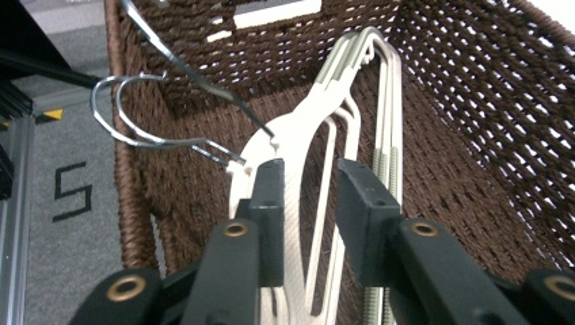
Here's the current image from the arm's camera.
What distance separates the basket wall at (488, 102) from the spot at (121, 113)? Answer in inches.
10.3 inches
Determine whether the spot at (381, 23) or the basket wall at (488, 102) is closer to the camera.
the basket wall at (488, 102)
Q: distance between the spot at (370, 309) and the spot at (170, 46)? Answer in inches.
10.0 inches
Please tell me the depth of the spot at (370, 309) as seen from the camera. Answer in inches.
7.9 inches
For this image, determine the depth of the spot at (52, 88). Answer in inches.
44.9 inches
dist the spot at (110, 27) to the spot at (381, 23)? Answer in inches.
9.6 inches
the depth at the spot at (170, 46)? Answer in inches.
9.5 inches
Estimate the distance from the camera to the spot at (110, 27). Answer in inches.
7.3 inches
